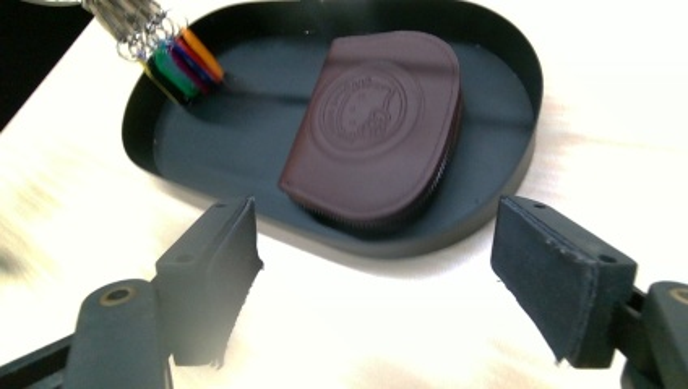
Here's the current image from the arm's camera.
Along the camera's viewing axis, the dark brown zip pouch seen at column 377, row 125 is 18.0 centimeters out.
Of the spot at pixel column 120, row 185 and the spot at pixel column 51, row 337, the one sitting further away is the spot at pixel column 120, row 185.
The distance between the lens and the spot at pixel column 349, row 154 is 18.1 centimeters.
